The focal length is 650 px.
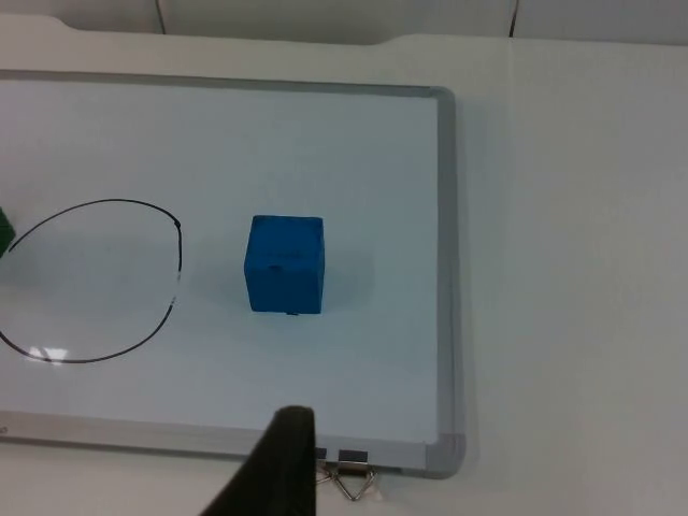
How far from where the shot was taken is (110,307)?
0.473m

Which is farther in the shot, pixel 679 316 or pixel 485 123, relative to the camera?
pixel 485 123

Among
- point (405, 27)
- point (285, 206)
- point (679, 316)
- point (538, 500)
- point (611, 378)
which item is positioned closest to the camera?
point (538, 500)

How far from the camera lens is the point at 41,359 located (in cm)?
44.8

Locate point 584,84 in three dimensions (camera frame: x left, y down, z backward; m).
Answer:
(-0.237, -0.189, -0.650)

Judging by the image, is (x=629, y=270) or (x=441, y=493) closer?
(x=441, y=493)

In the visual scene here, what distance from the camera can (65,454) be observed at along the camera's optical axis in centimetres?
40.9

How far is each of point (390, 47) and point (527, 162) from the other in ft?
0.725

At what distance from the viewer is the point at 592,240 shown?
1.691 feet

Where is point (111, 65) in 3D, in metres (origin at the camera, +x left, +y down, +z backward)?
(0.241, -0.221, -0.689)

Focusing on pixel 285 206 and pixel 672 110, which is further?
pixel 672 110

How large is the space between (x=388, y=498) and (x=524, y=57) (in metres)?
0.492

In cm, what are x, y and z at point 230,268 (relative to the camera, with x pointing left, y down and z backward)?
(8.5, -0.6, -49.5)

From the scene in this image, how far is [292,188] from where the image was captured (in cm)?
55.1

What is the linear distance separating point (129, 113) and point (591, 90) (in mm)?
445

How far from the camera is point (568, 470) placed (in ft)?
1.298

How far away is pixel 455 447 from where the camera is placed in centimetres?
39.9

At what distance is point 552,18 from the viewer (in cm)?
70.4

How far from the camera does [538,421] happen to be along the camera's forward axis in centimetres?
41.6

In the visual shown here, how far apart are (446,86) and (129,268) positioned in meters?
0.358

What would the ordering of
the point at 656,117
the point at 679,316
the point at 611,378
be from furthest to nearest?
the point at 656,117 > the point at 679,316 > the point at 611,378

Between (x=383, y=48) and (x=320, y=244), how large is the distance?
34.7cm

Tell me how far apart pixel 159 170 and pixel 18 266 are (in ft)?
0.454
